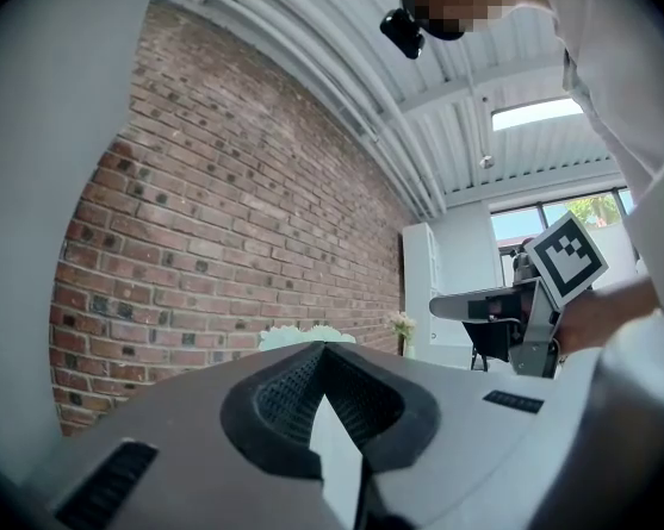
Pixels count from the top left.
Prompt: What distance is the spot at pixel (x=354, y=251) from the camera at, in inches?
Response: Its depth is about 47.3 inches.

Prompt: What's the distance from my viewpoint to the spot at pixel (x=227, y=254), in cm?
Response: Around 56.9 centimeters.

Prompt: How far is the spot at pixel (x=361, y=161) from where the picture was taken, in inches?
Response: Estimated at 58.6 inches.

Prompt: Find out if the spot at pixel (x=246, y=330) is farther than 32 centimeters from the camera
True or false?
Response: True

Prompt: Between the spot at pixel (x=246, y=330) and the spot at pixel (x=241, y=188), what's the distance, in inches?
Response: Somewhere around 21.3 inches.

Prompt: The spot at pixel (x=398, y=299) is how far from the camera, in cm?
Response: 176.2 centimeters, roughly.

